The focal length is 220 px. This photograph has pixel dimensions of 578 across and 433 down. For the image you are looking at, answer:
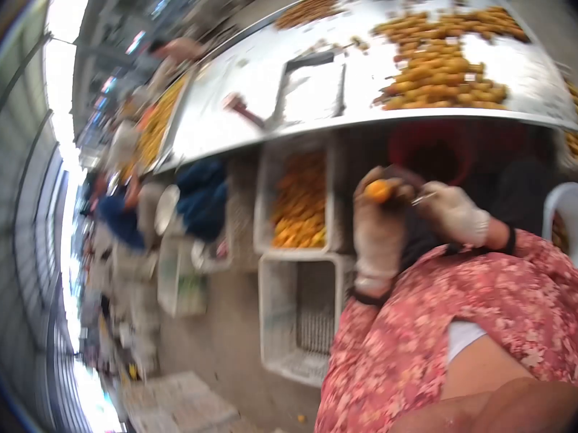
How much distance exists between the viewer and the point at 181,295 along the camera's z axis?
4.398 feet

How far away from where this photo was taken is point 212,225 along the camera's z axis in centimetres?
101.5

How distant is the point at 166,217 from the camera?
1.34 metres

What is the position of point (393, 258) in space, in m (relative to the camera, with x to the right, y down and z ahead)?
(0.159, 0.064, 0.309)

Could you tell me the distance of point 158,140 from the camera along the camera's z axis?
1479 mm

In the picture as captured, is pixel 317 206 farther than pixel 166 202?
No

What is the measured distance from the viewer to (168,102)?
5.093ft

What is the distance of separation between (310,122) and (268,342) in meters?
0.89

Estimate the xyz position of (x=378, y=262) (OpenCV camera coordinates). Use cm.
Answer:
(13.6, 7.0, 31.2)

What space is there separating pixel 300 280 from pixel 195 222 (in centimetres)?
58.9

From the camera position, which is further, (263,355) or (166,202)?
(166,202)

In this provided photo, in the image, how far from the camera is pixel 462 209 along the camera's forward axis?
23.6 centimetres

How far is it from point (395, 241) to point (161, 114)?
199.7cm

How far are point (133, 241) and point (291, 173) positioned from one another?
1822 mm

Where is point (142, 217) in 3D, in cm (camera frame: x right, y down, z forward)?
(-121.0, 0.5, 153.1)

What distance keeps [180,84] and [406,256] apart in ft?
6.79

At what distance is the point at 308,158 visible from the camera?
39.36 inches

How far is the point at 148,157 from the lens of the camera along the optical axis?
1.51 m

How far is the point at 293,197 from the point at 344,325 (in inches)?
27.45

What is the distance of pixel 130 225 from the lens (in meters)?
1.61
